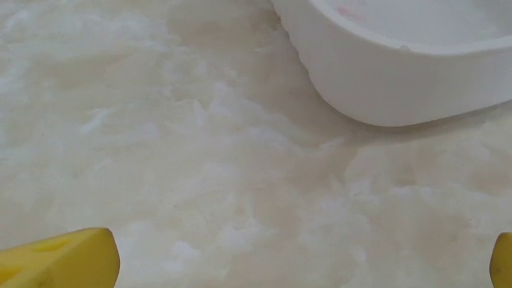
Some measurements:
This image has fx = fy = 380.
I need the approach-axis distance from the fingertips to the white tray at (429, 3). 20.6 centimeters
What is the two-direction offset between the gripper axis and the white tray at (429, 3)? right by 8.9 centimeters and up by 2.4 centimeters
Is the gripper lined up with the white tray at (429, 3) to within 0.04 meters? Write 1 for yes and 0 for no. 0
